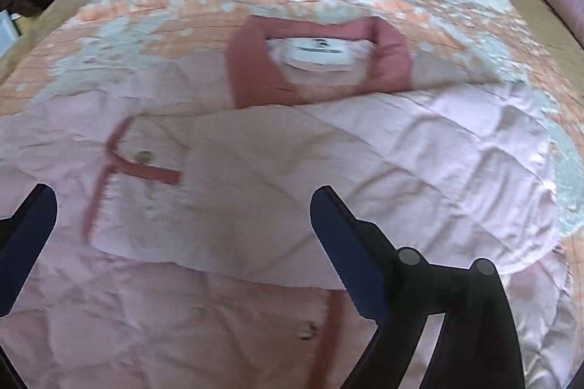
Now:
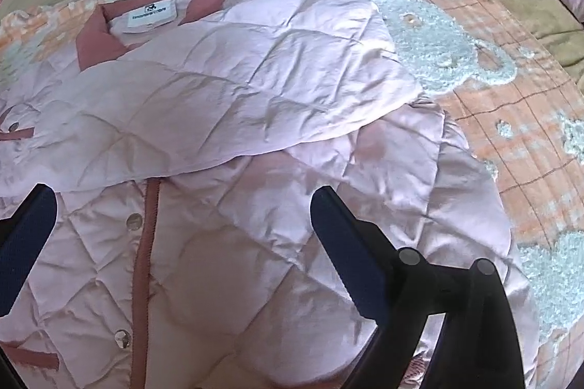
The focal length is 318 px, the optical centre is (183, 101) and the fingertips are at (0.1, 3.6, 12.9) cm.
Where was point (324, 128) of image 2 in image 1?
[506, 267]
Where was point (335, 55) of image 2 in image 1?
[526, 191]
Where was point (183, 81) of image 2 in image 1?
[396, 178]
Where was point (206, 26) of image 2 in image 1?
[411, 108]
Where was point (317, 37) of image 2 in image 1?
[516, 167]
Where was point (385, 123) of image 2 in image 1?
[538, 266]
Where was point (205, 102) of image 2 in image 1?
[420, 213]
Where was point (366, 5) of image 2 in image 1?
[546, 138]
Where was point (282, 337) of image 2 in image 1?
out of view
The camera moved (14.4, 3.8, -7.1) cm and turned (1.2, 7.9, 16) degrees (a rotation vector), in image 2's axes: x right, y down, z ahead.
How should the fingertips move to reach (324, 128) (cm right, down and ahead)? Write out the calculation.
Match in image 1: (506, 267)
Lens distortion: too large to triangulate
Depth by eye ≈ 21.7 cm
Right of the camera ≈ 10.4 cm
Down from the camera ≈ 2.0 cm
From the fingertips = (right, down, depth) − fingertips = (10.4, 2.0, 21.7) − (0.1, 3.6, 12.9) = (10.3, -1.6, 8.8) cm
Between the fingers? no
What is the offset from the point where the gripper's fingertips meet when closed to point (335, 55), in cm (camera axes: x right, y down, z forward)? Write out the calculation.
Match in image 1: (526, 191)
Lens distortion: too large to triangulate
Depth by eye ≈ 24.0 cm
Right of the camera ≈ 12.6 cm
Down from the camera ≈ -3.8 cm
From the fingertips = (right, down, depth) − fingertips = (12.6, -3.8, 24.0) − (0.1, 3.6, 12.9) = (12.5, -7.4, 11.1) cm
Between the fingers? no
